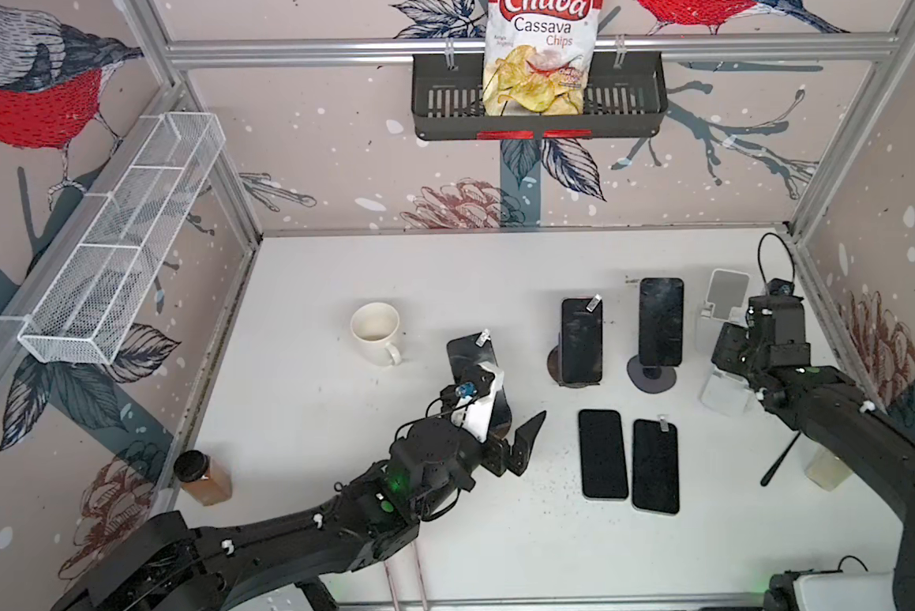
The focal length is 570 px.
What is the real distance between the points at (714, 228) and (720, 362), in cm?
51.7
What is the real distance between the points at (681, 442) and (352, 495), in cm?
55.2
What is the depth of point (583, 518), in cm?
85.2
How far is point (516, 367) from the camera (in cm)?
101.4
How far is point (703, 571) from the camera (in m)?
0.814
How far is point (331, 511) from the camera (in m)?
0.584
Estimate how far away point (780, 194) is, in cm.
121.8
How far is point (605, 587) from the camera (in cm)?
79.2
